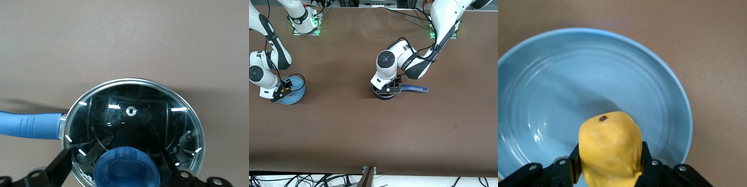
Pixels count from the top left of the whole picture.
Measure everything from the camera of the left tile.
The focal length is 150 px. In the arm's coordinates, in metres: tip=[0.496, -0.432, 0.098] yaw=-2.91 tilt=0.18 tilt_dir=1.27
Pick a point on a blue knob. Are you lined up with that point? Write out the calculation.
Blue knob: pixel (127, 169)
Where the gripper would land: (116, 152)
Offset right in the picture: about 0.014 m
Offset up in the picture: about 0.000 m
Picture right, in the arm's axes = (cos(yaw), sin(yaw)) = (cos(-2.91), sin(-2.91)) = (-0.973, -0.230)
Picture up, in the arm's axes = (-sin(yaw), cos(yaw)) = (0.230, -0.973)
Move = offset right * picture right + offset up * picture up = 0.014 * (-0.973, -0.230) + 0.000 * (0.230, -0.973) = (-0.014, -0.003) m
Target = tip + move = (0.496, -0.432) + (-0.014, -0.003) = (0.482, -0.435) m
Distance to move = sqrt((-0.014)^2 + (-0.003)^2) = 0.014 m
Lined up (within 0.02 m)? 0.014 < 0.02, so yes
